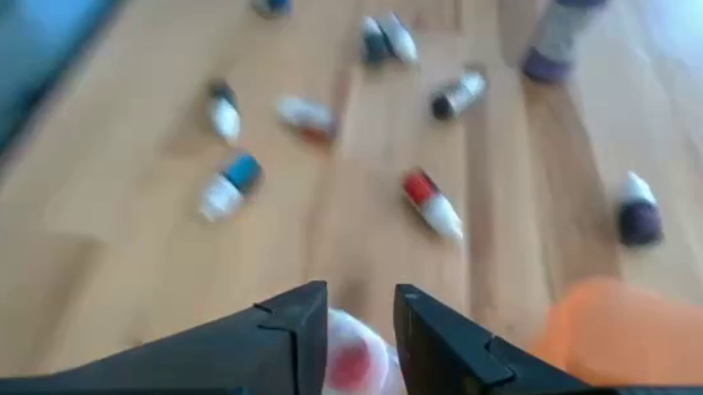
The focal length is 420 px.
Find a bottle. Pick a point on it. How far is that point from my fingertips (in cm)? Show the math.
Where the fingertips would meet: pixel (367, 299), depth: about 10.9 cm
Bottle: pixel (555, 40), depth: about 30.0 cm
Forward = object depth - fingertip depth = 30.0 - 10.9 = 19.1 cm
Right of the fingertips: about 15.4 cm
Down from the fingertips: about -15.4 cm
Distance = sqrt(forward^2 + right^2 + down^2) = sqrt(19.1^2 + 15.4^2 + (-15.4)^2) = 29.0 cm
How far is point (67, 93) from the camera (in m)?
0.328
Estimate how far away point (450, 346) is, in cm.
7.1
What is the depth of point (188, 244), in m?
0.255
